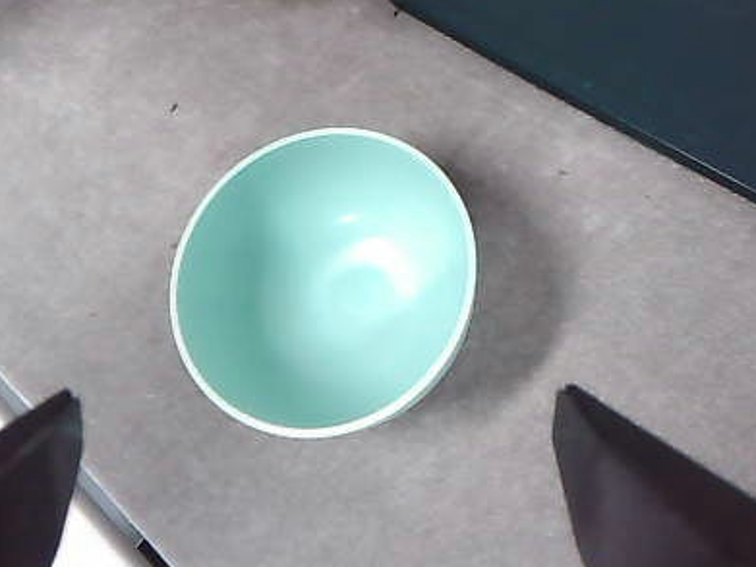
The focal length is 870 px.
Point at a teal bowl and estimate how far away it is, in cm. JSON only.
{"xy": [325, 268], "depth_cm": 38.3}
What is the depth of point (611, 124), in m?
0.365
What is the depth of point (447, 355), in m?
0.308
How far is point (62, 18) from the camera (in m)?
0.498
